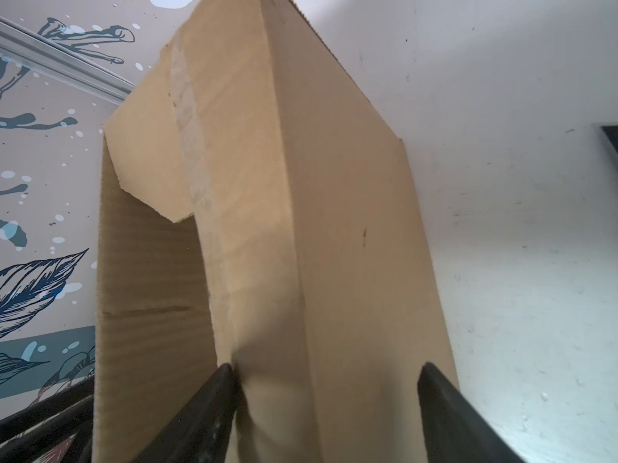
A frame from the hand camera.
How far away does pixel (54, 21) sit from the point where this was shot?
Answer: 455mm.
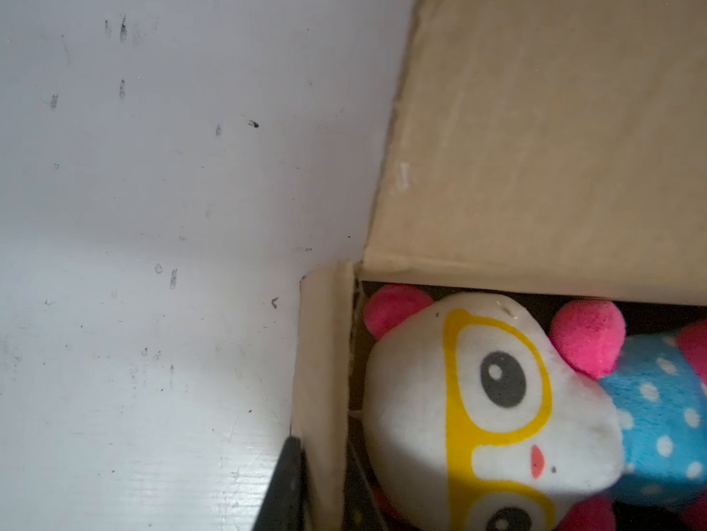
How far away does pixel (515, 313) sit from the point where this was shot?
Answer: 173mm.
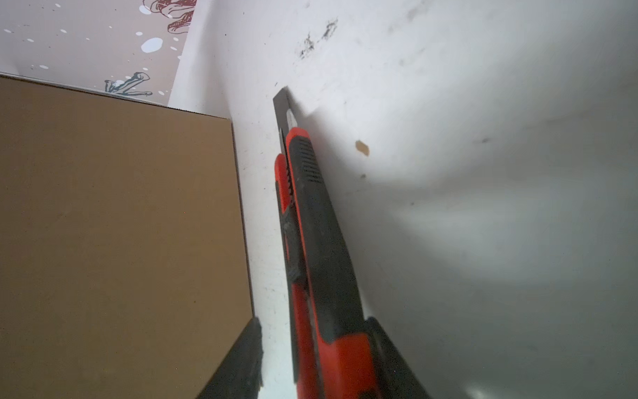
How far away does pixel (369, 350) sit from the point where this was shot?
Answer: 76mm.
